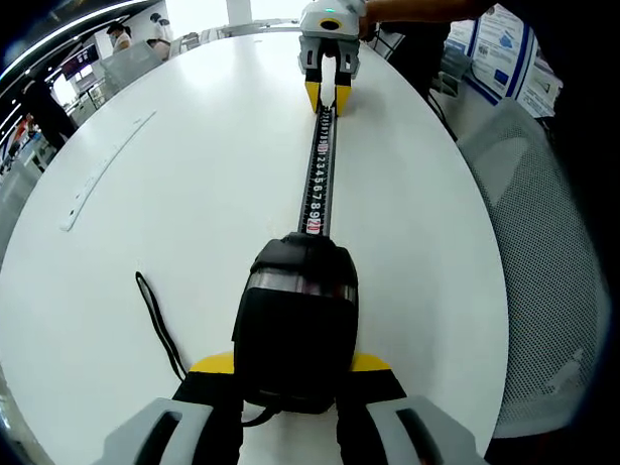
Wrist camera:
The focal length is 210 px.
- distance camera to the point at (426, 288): 15.8 cm
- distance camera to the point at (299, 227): 18.1 cm
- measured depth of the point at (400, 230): 18.6 cm
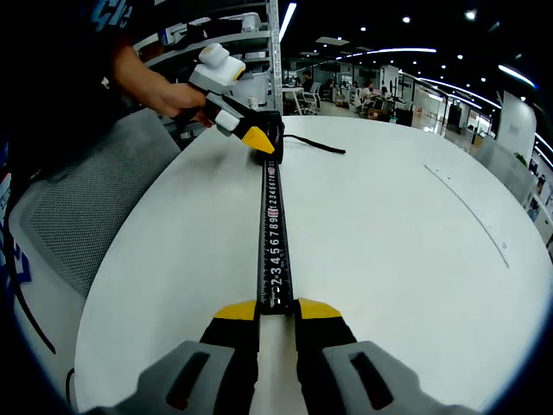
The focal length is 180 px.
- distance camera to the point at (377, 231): 18.2 cm
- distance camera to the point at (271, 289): 12.3 cm
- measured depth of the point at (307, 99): 372.2 cm
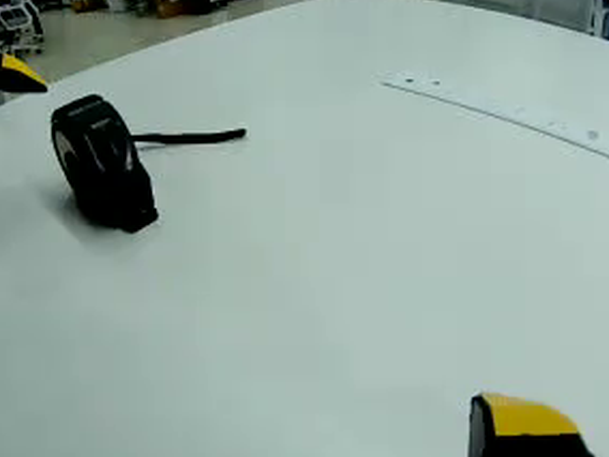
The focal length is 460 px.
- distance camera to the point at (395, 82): 53.8 cm
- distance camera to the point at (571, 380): 20.9 cm
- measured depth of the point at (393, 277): 27.8 cm
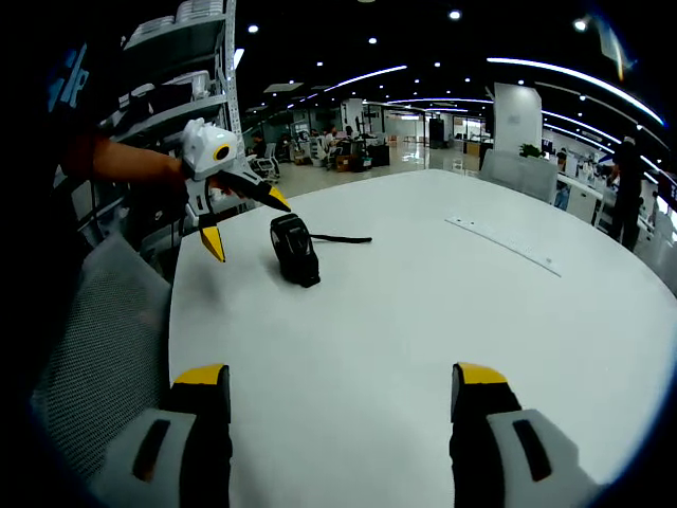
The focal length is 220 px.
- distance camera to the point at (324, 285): 31.8 cm
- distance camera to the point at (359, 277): 32.6 cm
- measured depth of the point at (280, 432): 14.8 cm
